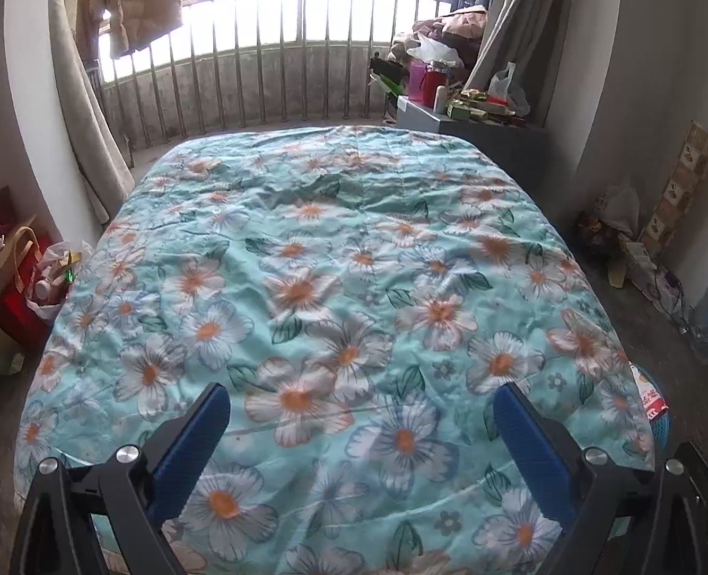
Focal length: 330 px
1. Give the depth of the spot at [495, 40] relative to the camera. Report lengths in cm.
102.9
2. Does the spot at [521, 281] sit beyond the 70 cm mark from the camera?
No.
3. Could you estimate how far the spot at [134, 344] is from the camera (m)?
0.241
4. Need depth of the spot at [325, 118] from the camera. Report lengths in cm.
220.2
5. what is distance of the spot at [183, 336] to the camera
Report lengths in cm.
25.0
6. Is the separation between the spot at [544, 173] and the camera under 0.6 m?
No.
